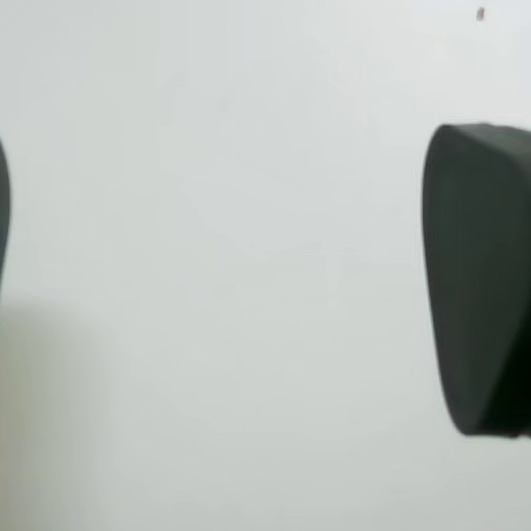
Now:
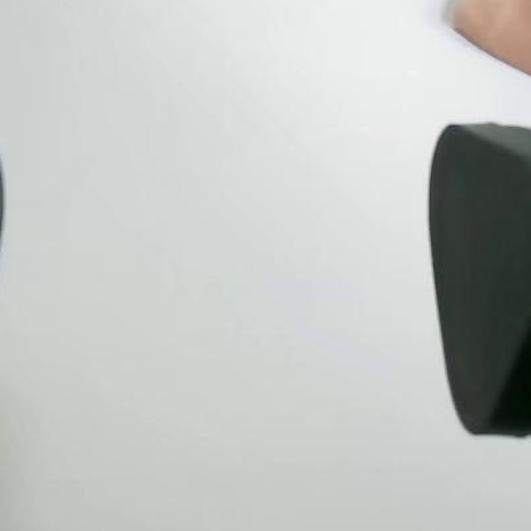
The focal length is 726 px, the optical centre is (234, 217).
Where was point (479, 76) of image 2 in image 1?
out of view
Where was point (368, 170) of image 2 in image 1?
out of view
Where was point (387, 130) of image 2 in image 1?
out of view
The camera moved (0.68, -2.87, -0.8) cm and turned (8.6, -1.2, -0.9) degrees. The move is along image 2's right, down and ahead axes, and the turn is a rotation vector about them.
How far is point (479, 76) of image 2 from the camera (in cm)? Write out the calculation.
Match in image 1: out of view, so can't triangulate
Depth by eye ~ 27.2 cm
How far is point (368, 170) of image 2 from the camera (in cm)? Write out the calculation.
Match in image 1: out of view, so can't triangulate
Depth by eye ~ 25.9 cm
